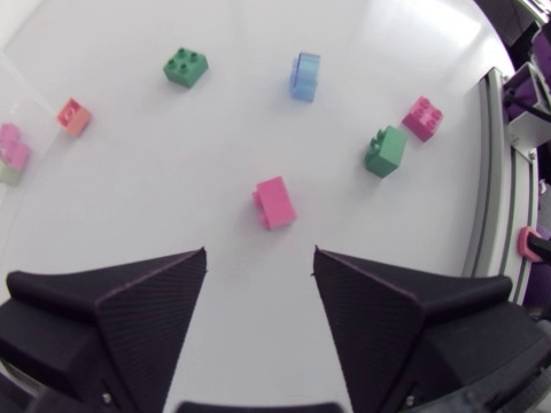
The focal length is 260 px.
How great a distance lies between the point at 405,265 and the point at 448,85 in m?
0.22

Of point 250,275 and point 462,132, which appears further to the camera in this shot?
point 462,132

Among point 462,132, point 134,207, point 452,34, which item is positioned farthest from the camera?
point 452,34

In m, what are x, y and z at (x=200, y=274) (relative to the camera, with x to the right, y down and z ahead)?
(-0.030, 0.028, 0.100)

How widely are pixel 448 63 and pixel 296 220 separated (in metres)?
0.29

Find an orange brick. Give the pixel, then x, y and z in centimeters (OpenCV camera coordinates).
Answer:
(72, 115), at (-20.7, -9.0, 19.5)

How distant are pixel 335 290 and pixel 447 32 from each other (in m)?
0.41

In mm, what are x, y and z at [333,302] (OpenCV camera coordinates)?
(21, 35, 88)

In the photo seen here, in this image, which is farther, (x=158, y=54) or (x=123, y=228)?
(x=158, y=54)

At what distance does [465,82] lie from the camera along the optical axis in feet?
0.80

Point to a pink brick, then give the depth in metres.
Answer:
[274,201], 0.176 metres

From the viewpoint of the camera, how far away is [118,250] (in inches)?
7.70

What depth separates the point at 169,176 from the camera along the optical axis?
0.685 ft

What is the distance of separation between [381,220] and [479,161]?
15.2cm

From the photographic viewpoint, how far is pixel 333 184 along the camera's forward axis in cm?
21.2

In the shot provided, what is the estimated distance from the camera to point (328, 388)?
0.594 feet

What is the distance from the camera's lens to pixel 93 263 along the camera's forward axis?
0.19 m

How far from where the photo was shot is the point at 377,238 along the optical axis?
206mm

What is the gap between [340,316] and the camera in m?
0.08
